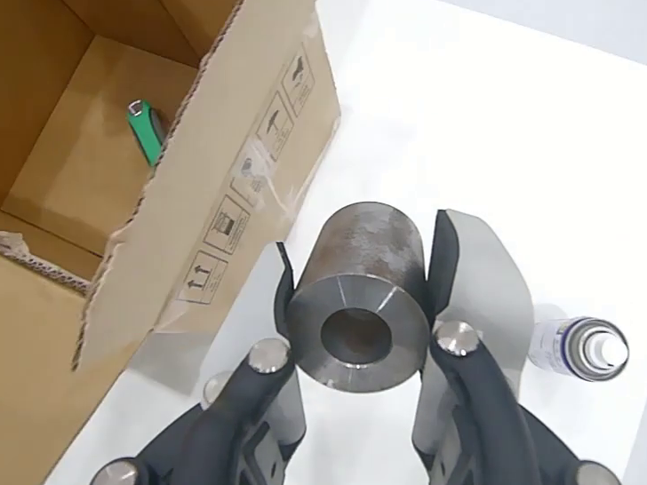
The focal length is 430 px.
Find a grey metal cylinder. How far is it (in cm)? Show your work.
Location: (358, 322)
Edges: (346, 207), (367, 392)
Size in the image = √((367 − 346)² + (392 − 207)²) = 186 px
True size ≈ 5.2 cm
Depth = focal length × true size / size in the image = 430 × 5.2 / 186 = 12.0 cm
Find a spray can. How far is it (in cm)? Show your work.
Location: (587, 348)
Edges: (573, 375), (587, 317)
Size in the image = √((587 − 573)² + (375 − 317)²) = 60 px
True size ≈ 4.1 cm
Depth = focal length × true size / size in the image = 430 × 4.1 / 60 = 29.4 cm
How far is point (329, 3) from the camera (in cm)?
46.5
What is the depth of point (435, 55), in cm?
44.4
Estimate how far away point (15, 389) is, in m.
0.226
